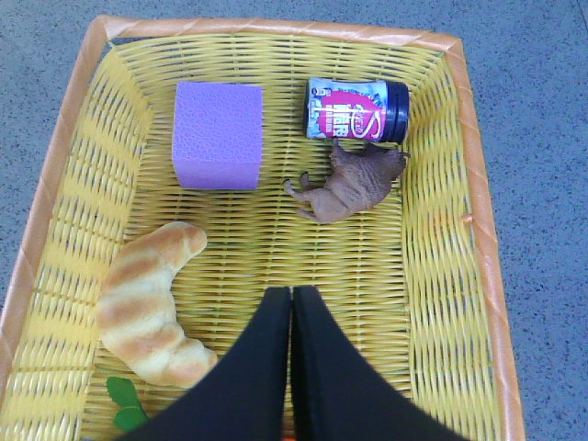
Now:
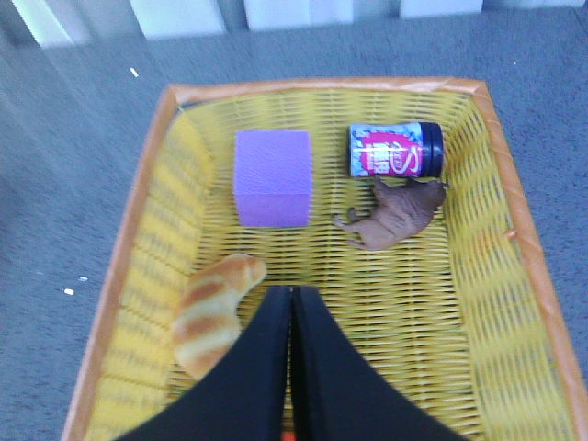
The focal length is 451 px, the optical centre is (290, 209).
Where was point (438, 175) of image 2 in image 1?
[400, 142]
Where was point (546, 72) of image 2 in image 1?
[524, 24]
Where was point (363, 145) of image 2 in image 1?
[322, 105]
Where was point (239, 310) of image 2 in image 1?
[174, 283]
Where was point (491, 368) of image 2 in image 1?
[430, 354]
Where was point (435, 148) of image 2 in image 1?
[400, 113]
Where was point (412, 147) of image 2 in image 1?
[376, 111]
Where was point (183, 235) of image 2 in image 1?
[112, 197]
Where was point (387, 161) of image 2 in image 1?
[347, 124]
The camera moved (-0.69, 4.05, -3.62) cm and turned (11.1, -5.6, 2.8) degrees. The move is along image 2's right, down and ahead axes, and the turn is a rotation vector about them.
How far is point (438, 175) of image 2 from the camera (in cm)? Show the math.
In image 1: (400, 142)
Lens distortion: small
Without the rotation = (400, 142) rotated by (-11.1, 5.6, -2.8) degrees = (445, 223)
Parallax in y = 223 - 175 = 48 px
Pixels from centre = 223 - 209 = 14 px
Depth = (focal length * move down - pixels from centre * move ahead) / parallax = (451 * 4.05 - 14 * (-3.62)) / 48 = (1826.55 - (-50.68)) / 48 = 1877.23 / 48 = 39.1 cm
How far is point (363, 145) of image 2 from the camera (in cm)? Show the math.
In image 1: (322, 105)
Lens distortion: small
Without the rotation = (322, 105) rotated by (-11.1, 5.6, -2.8) degrees = (363, 191)
Parallax in y = 191 - 145 = 46 px
Pixels from centre = 191 - 209 = -18 px
Depth = (focal length * move down - pixels from centre * move ahead) / parallax = (451 * 4.05 - (-18) * (-3.62)) / 46 = (1826.55 - 65.16) / 46 = 1761.39 / 46 = 38.3 cm
